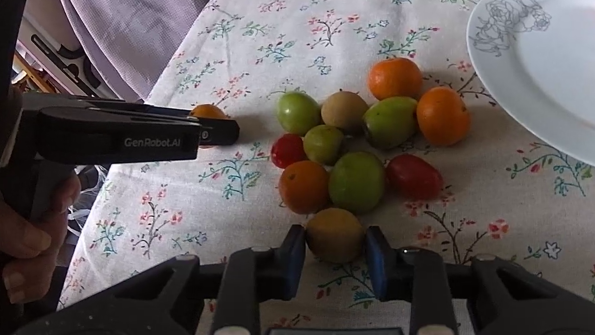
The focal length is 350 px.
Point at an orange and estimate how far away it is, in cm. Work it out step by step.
Location: (442, 111)
Endpoints: (427, 91), (457, 141)
Span in pixels = √((457 - 427)² + (141 - 91)²) = 58 px
Real span ≈ 3.2 cm
Depth = focal length × real span / span in pixels = 350 × 3.2 / 58 = 19.3 cm
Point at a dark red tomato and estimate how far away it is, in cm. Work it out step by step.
Location: (411, 176)
Endpoints: (389, 162), (438, 195)
Span in pixels = √((438 - 389)² + (195 - 162)²) = 59 px
Real span ≈ 3.1 cm
Depth = focal length × real span / span in pixels = 350 × 3.1 / 59 = 18.4 cm
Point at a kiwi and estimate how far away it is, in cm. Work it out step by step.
Location: (344, 109)
Endpoints: (338, 128), (349, 92)
Span in pixels = √((349 - 338)² + (128 - 92)²) = 38 px
Real span ≈ 2.4 cm
Depth = focal length × real span / span in pixels = 350 × 2.4 / 38 = 22.1 cm
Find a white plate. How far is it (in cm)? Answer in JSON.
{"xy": [545, 44], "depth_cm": 20.5}
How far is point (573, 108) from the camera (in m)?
0.171
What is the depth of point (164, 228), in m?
0.222
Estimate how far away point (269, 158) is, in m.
0.230
